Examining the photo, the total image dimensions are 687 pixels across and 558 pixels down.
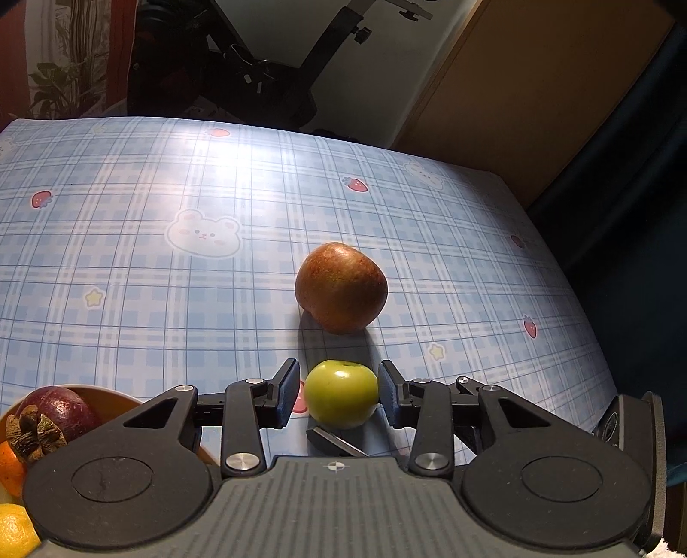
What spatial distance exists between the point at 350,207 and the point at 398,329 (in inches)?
5.57

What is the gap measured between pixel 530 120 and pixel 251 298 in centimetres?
56.7

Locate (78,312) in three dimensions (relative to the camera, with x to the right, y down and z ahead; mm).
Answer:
(-187, 15, 177)

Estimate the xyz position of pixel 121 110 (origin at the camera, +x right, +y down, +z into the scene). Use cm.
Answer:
(-71.5, -60.2, 76.2)

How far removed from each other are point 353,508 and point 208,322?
7.54 inches

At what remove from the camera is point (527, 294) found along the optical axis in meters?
0.368

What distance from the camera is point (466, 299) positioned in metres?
0.318

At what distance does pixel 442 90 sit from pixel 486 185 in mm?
187

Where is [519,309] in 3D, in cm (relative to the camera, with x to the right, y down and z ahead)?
(22.2, 2.2, 34.5)

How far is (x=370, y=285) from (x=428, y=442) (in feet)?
0.484

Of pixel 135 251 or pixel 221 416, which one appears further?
pixel 135 251

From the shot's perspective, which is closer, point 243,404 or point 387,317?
point 243,404

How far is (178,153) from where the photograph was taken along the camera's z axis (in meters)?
0.293

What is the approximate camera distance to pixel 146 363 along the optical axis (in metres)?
0.182

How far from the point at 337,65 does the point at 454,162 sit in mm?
689

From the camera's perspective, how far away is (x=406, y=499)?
4.9 centimetres

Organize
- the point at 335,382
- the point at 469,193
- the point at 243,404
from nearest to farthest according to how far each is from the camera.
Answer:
the point at 243,404 → the point at 335,382 → the point at 469,193

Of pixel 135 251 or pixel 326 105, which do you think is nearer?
pixel 135 251

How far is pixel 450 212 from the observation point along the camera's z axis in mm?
397

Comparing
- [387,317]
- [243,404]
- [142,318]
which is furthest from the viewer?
[387,317]

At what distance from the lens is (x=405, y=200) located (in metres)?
0.375

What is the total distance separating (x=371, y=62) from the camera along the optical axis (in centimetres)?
89.2

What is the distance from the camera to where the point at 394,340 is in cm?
26.1
